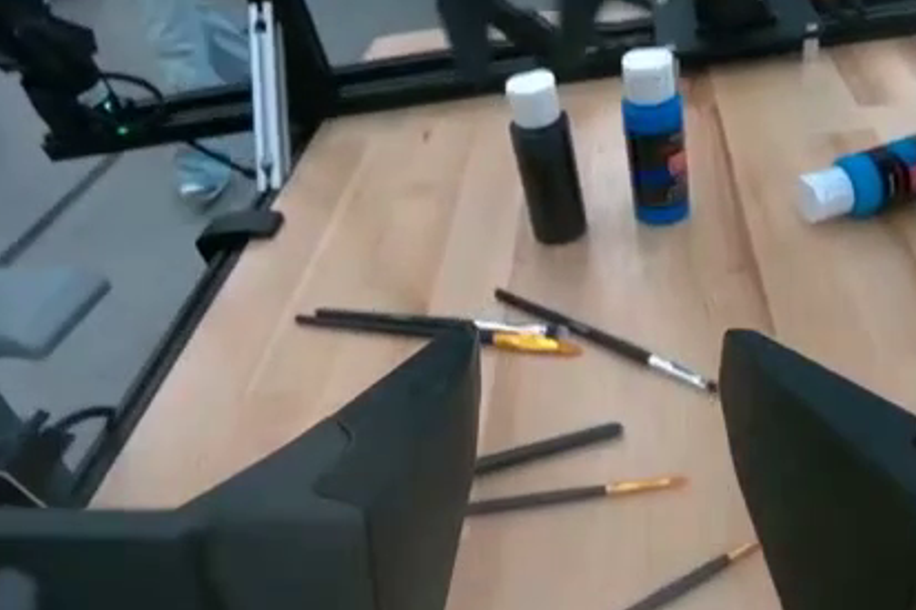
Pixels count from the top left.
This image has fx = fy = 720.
Prompt: Is it true that the blue paint bottle @ (646, 67) is anywhere but the right half of the image?
Response: No.

Prompt: In a per-half count of items, which half's total, right or left, does the blue paint bottle @ (646, 67) add to?
Response: Right.

